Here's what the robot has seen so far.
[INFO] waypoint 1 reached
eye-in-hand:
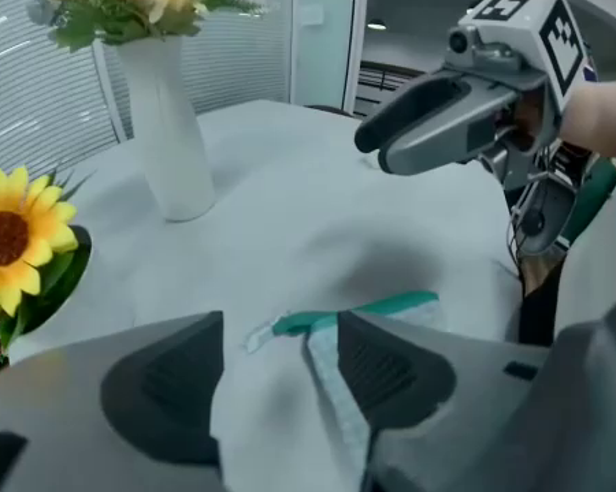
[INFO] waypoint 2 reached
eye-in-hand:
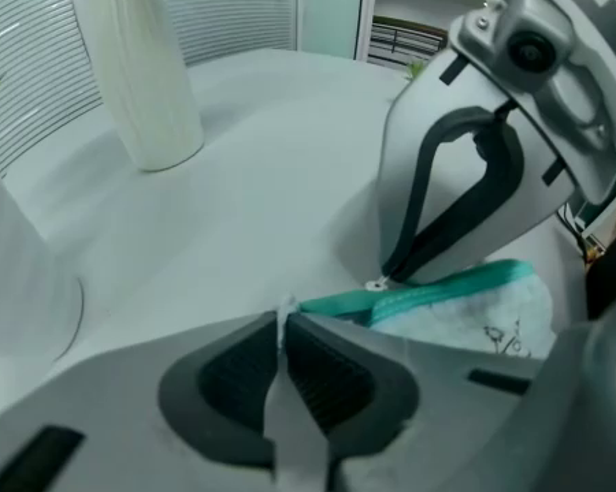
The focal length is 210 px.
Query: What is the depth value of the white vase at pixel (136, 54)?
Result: It's about 85 mm away.
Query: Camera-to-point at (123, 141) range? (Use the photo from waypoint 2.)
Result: I'd say 143 mm.
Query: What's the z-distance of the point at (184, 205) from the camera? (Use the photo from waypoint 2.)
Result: The point at (184, 205) sits about 154 mm away.
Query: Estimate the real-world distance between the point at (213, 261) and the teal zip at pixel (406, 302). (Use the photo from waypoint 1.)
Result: Roughly 215 mm in a straight line.
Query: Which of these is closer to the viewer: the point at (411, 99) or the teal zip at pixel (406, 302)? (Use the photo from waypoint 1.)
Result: That would be the point at (411, 99).
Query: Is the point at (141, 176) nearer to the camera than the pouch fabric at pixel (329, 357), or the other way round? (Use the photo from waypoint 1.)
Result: That would be the pouch fabric at pixel (329, 357).
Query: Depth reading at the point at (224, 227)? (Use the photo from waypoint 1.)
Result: I'd estimate 270 mm.
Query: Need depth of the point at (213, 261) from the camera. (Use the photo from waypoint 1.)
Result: Around 233 mm.
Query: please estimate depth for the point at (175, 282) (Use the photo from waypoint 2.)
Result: Looks like 120 mm.
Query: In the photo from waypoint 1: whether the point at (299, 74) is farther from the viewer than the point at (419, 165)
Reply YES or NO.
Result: YES
